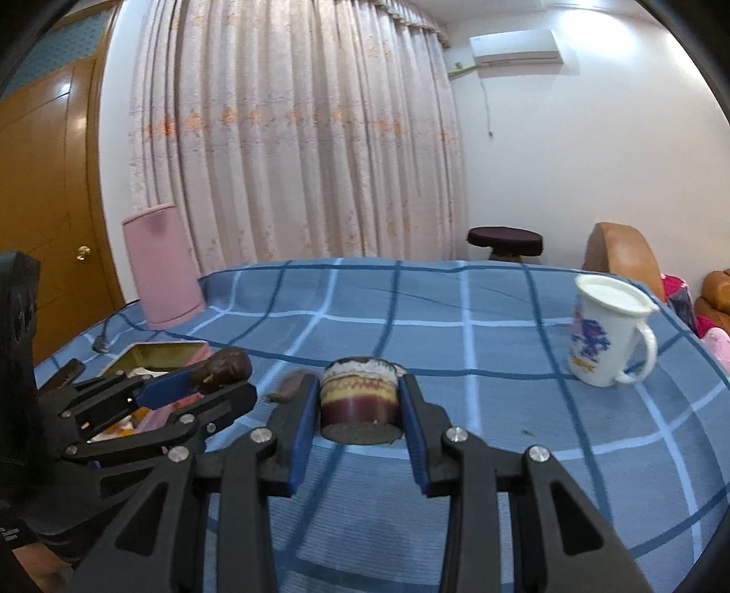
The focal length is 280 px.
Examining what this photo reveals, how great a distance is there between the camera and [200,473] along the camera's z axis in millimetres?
62

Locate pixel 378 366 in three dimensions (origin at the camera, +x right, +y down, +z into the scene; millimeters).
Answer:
(9, 22, 111)

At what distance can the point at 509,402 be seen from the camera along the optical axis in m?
0.22

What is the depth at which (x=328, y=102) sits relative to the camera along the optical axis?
1163 millimetres

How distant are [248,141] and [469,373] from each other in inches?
50.10

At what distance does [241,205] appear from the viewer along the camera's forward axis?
1.06 m

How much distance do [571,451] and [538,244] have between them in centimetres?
194.9

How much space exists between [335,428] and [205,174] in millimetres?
1186

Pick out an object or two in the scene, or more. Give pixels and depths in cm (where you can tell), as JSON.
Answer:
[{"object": "tin", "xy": [160, 354], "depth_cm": 29.8}, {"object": "pink container", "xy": [162, 265], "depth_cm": 41.3}, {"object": "white printed mug", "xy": [607, 338]}, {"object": "reddish-brown tuber", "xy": [292, 386]}]

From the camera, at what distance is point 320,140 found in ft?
4.17

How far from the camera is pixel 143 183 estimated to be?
0.73m

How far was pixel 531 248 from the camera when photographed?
1669mm

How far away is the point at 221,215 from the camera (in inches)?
41.49

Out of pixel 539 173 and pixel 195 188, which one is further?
pixel 539 173

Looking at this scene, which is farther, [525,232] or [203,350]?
[525,232]

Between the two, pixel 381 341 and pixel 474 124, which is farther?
pixel 474 124

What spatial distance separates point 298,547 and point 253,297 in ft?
1.40

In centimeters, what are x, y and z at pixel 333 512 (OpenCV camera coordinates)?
(-1.5, 13.1, 14.8)
